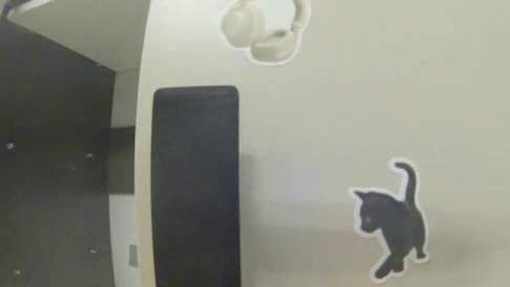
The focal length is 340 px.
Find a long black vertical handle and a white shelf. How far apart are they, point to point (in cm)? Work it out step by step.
Long black vertical handle: at (196, 241), depth ~ 11.3 cm
White shelf: at (90, 15), depth ~ 28.9 cm
Difference in the image plane ~ 29.3 cm
Depth difference = 28.9 - 11.3 = 17.6 cm
Straight-line distance = sqrt(difference in the image plane**2 + depth difference**2) = sqrt(29.3**2 + 17.6**2) = 34.2 cm
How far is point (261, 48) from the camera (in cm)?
15.0
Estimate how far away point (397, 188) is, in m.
0.145
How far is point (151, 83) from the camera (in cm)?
15.1
